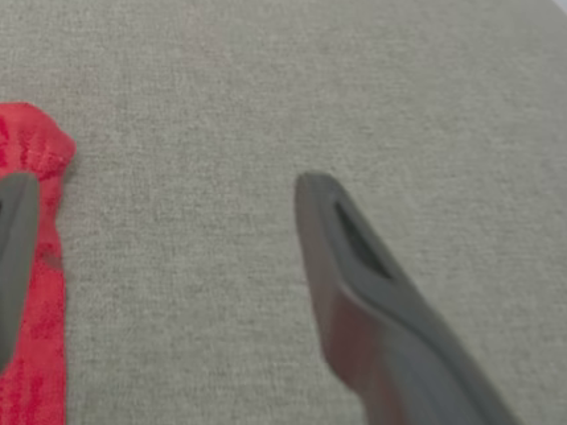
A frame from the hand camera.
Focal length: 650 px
the surface at (68, 31) to the surface at (494, 231) dist	19 cm
camera distance difference the surface at (68, 31) vs the surface at (201, 288)	7 cm
depth to the surface at (189, 145)	24 cm
